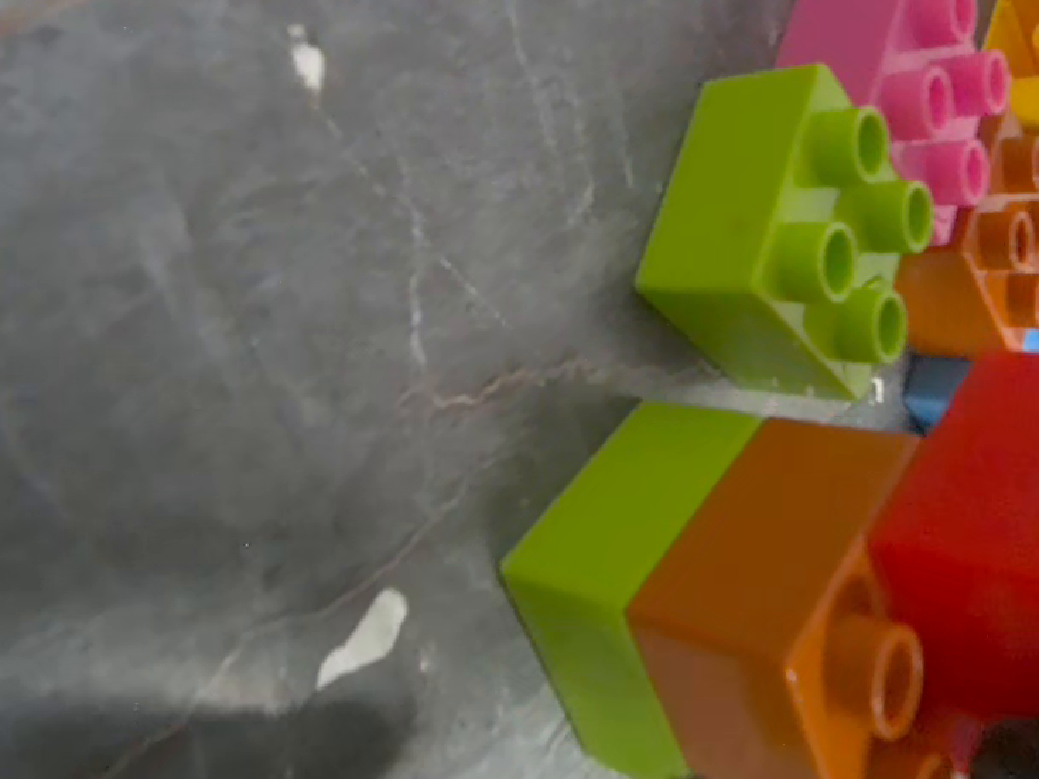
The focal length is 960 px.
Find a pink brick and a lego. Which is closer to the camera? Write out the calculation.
Pink brick: at (882, 13), depth: about 13.8 cm
Lego: at (788, 225), depth: about 11.7 cm
Comparison: 11.7 < 13.8
Answer: lego
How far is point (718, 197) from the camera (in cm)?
12.3
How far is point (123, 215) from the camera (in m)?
0.079
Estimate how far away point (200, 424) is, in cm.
8.5
